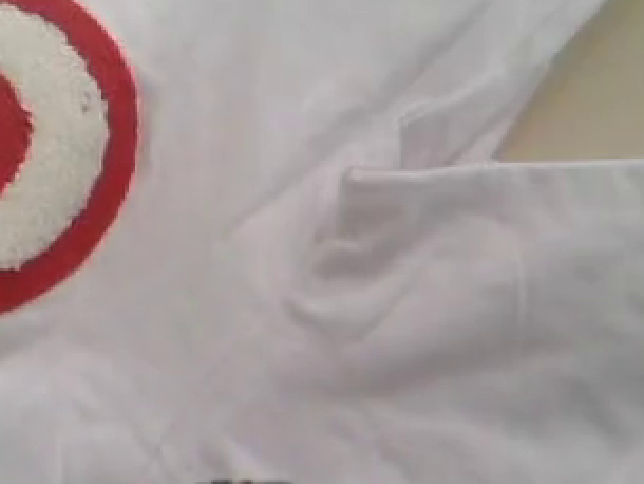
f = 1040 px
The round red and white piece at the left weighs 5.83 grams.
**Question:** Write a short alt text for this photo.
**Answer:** A close-up of a creased white garment with part of a round red and white design at the left edge.

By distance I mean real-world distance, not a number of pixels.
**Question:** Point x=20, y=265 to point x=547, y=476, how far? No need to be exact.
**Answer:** 14cm

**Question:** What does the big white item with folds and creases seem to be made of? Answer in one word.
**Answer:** Fabric

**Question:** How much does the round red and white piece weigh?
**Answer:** 5.83 grams

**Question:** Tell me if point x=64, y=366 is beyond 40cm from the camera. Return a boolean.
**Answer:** false

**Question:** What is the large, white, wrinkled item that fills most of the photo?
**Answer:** It looks like a white shirt or similar garment.

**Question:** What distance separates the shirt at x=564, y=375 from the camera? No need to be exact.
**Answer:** 26cm

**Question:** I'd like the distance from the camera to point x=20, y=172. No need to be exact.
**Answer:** 27cm

